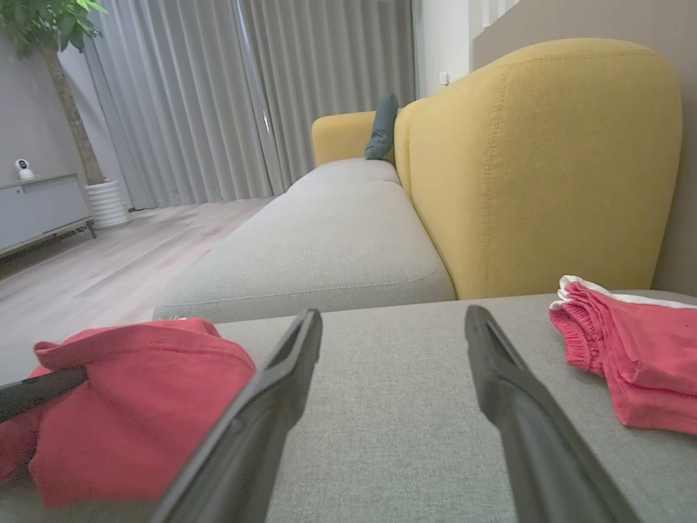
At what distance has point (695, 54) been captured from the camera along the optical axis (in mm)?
457

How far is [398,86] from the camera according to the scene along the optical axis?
3560mm

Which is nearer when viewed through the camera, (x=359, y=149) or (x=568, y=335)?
(x=568, y=335)

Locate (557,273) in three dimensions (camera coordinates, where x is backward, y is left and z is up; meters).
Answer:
(-0.523, -0.324, -0.017)

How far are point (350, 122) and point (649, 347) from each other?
277.5cm

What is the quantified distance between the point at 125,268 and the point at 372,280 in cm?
197.7

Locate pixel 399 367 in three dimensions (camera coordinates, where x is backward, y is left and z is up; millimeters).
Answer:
(-313, -46, -96)

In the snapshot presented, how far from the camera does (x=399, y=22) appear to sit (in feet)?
11.112

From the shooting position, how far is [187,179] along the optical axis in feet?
12.997

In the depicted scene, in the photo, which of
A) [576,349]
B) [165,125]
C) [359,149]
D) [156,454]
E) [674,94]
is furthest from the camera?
[165,125]

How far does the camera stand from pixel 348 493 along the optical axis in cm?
20.7

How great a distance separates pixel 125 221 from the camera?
3431 millimetres

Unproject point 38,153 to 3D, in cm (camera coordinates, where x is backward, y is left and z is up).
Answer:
(-298.4, 237.1, 82.2)

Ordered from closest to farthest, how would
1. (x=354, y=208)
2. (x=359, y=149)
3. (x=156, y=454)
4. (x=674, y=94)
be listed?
1. (x=156, y=454)
2. (x=674, y=94)
3. (x=354, y=208)
4. (x=359, y=149)

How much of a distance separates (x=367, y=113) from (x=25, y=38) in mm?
2498

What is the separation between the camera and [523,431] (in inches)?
2.52

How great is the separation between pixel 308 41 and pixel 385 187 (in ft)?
9.037

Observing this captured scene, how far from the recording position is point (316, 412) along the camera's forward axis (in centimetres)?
27.5

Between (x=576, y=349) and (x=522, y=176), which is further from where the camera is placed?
(x=522, y=176)

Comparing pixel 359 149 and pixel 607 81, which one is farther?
pixel 359 149

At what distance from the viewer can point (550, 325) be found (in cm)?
35.4

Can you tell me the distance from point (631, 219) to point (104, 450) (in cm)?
64.7

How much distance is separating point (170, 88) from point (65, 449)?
415.4cm
